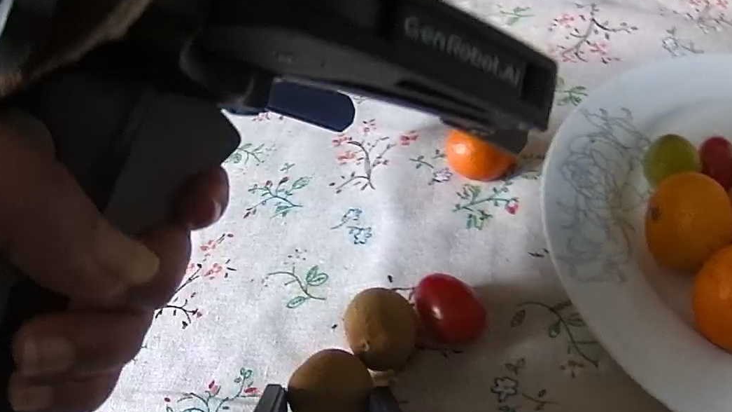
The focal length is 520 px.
Does the width of the brown fruit seen at (380, 321) exceed 5 centimetres? Reply YES or NO.
NO
How far is the green fruit seen at (672, 153) from where the picture was taken?
Somewhere near 15.5 centimetres.
Compute the norm of the vector from the brown fruit seen at (380, 321) to the brown kiwi seen at (329, 387).
It comes to 4.2 centimetres.
